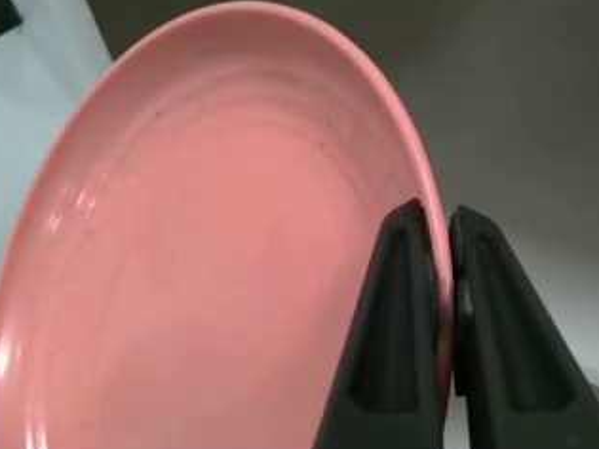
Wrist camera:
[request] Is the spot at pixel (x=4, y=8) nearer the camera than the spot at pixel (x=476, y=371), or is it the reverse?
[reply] the spot at pixel (x=476, y=371)
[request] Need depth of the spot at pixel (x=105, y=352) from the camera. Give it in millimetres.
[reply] 188 mm
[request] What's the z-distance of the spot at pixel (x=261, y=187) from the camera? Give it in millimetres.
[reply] 160 mm
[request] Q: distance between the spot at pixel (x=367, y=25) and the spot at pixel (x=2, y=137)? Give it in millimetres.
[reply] 310 mm
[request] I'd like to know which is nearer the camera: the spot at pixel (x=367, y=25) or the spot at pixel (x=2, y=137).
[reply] the spot at pixel (x=2, y=137)
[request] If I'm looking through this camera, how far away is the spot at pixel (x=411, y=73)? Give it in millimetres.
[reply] 512 mm
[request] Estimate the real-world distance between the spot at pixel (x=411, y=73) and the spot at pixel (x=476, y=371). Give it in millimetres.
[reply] 458 mm
